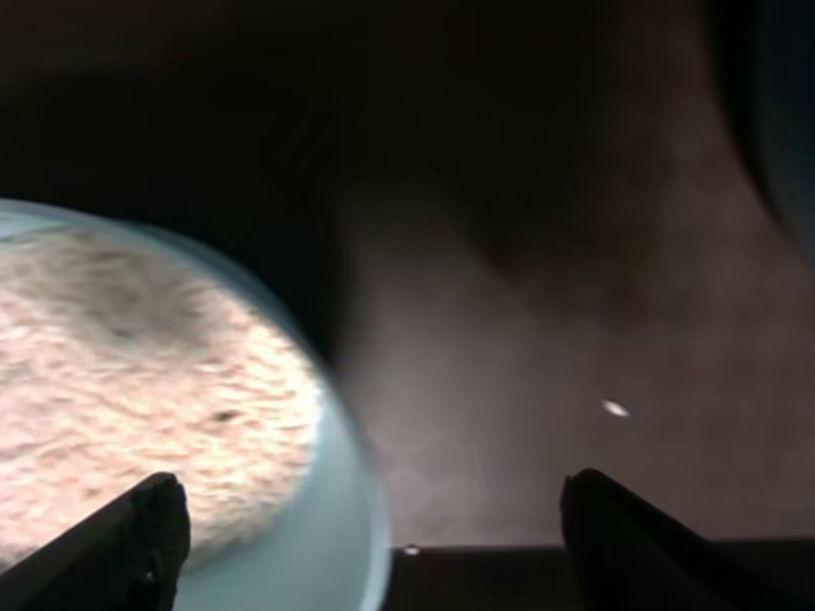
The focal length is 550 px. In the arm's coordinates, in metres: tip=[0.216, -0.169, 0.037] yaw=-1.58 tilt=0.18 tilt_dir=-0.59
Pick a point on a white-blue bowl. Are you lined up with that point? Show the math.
White-blue bowl: at (316, 566)
Spot straight below the gripper: (349, 387)
Error right in the image ~ -0.009 m
Error up in the image ~ -0.028 m
Image right, in the arm's axes = (cos(yaw), sin(yaw)) = (cos(-1.58), sin(-1.58)) = (-0.009, -1.000)
Image up, in the arm's axes = (-sin(yaw), cos(yaw)) = (1.000, -0.009)
Move = error right * image right + error up * image up = -0.009 * (-0.009, -1.000) + (-0.028) * (1.000, -0.009) = (-0.028, 0.009) m
New position = tip + move = (0.216, -0.169) + (-0.028, 0.009) = (0.188, -0.160) m
Length of the move = sqrt((-0.028)**2 + 0.009**2) = 0.029 m
Lined up (within 0.02 m)? 0.029 >= 0.02, so no
